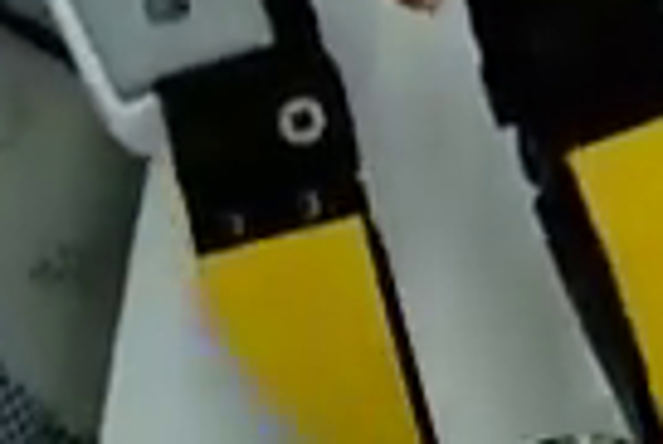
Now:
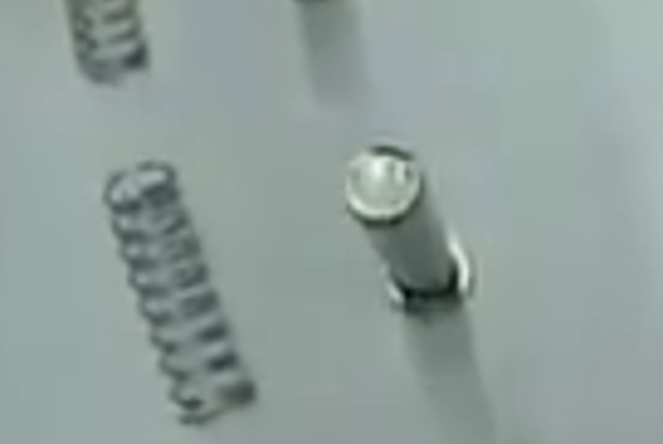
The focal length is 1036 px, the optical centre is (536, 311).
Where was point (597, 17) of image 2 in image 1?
out of view
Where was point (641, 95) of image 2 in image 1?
out of view
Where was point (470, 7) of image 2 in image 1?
out of view
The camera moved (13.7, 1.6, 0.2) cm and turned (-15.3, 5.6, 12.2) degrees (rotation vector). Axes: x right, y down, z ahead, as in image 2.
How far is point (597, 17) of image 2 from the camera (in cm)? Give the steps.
In image 1: out of view, so can't triangulate
Depth by eye ≈ 21.3 cm
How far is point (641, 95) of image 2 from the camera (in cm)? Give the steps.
In image 1: out of view, so can't triangulate
Depth by eye ≈ 20.9 cm
